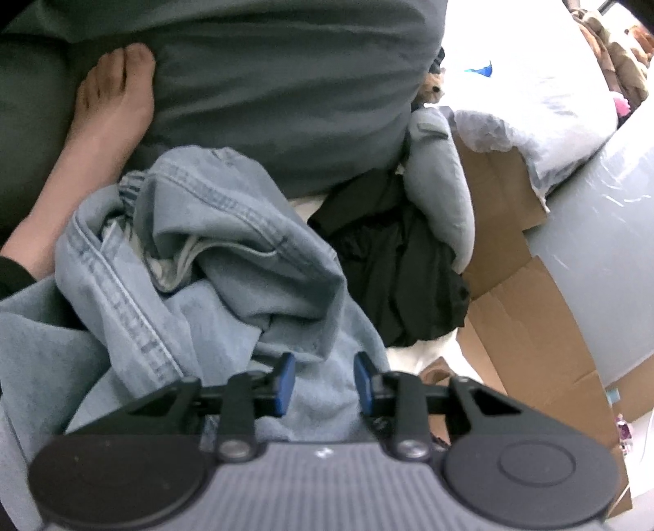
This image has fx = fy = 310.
> Depth-wise, which is further back, the point at [217, 66] or the point at [327, 52]? Tell me briefly.
That would be the point at [327, 52].
> what is distance between the point at [127, 186] and the point at [340, 390]
Tell me briefly.
About 24.9 centimetres.
> By what amount is the point at [328, 116] deeper than the point at [328, 395]? Tell me briefly.
About 4.3 centimetres.
> Need to know the nearer one: the point at [340, 390] or the point at [127, 186]. Tell me briefly.
I'd say the point at [127, 186].
> distance camera the point at [516, 328]
Tell me briefly.
55.4 centimetres or so.
> What is the true 3D distance from the point at [328, 395] to the point at [516, 328]? Tell me briefly.
The distance is about 50.8 centimetres.
